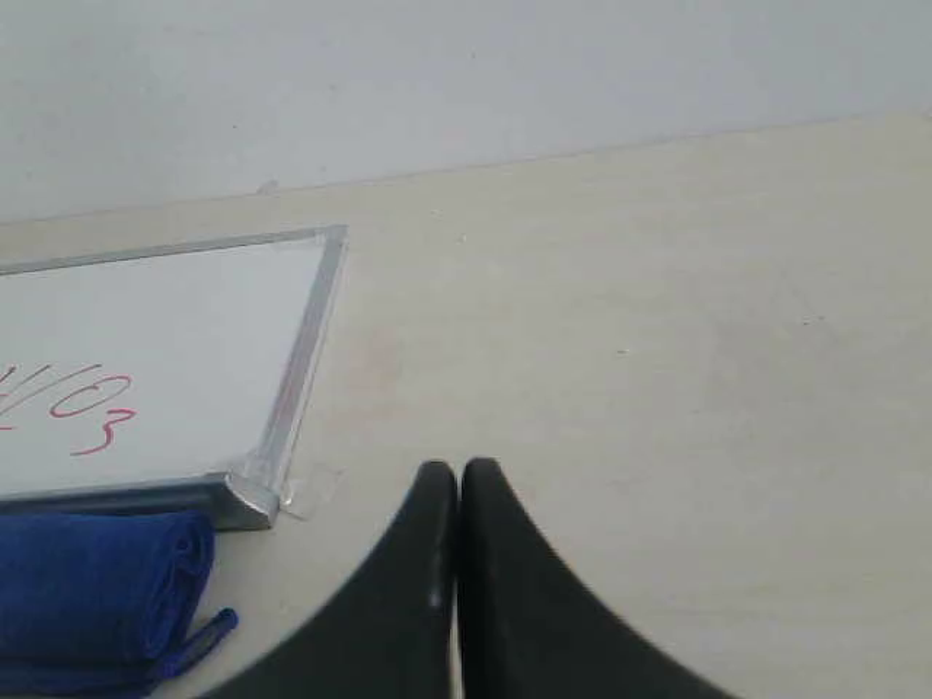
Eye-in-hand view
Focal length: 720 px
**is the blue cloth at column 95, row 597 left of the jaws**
yes

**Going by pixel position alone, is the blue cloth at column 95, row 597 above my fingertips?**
no

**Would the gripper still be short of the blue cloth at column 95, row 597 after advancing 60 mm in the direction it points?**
yes

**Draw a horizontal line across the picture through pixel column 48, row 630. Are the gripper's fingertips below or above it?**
above

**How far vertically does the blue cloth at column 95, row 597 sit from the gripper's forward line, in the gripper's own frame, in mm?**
down 130

